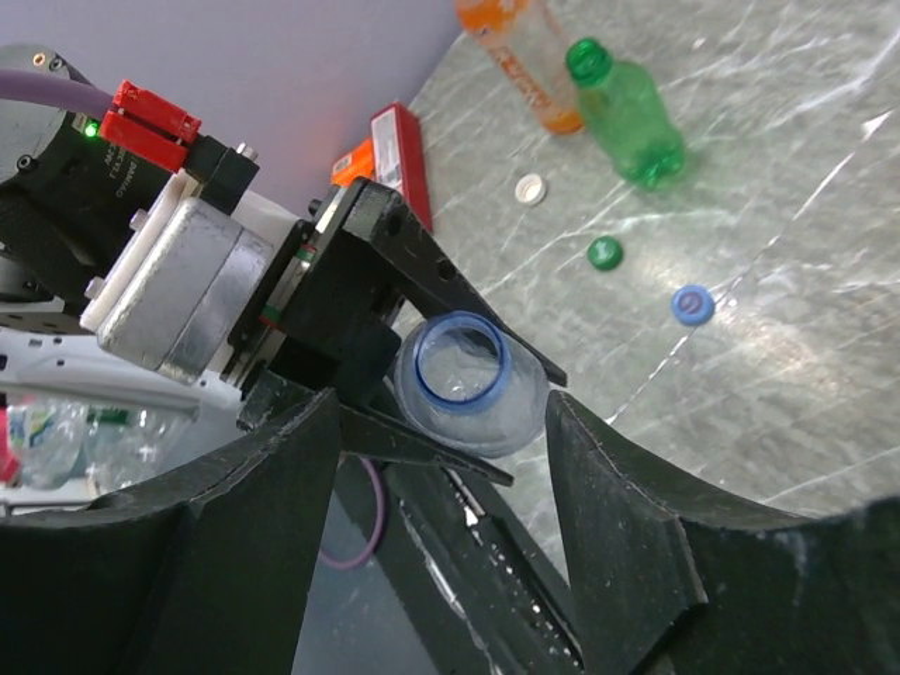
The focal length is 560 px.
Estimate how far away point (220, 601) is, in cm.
7.7
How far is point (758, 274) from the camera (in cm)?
42.4
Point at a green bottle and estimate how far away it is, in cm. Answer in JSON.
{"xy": [620, 104], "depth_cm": 40.3}
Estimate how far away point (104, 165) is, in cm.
18.2
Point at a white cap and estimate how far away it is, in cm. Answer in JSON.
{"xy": [532, 186], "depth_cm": 57.8}
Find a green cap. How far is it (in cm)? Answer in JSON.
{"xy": [588, 62], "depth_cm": 38.3}
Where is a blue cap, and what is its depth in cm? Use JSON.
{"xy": [692, 301], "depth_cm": 44.2}
